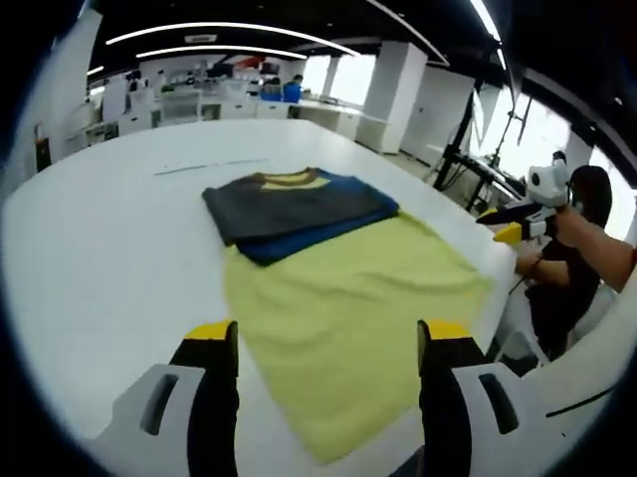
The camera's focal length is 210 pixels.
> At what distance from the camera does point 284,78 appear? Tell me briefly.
Depth: 5.090 m.
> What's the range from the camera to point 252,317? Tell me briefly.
0.177 m.
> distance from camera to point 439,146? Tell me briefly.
Approximately 3.797 m.
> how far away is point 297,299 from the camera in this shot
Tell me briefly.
About 0.203 m.
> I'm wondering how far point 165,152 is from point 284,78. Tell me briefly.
roughly 6.634 m
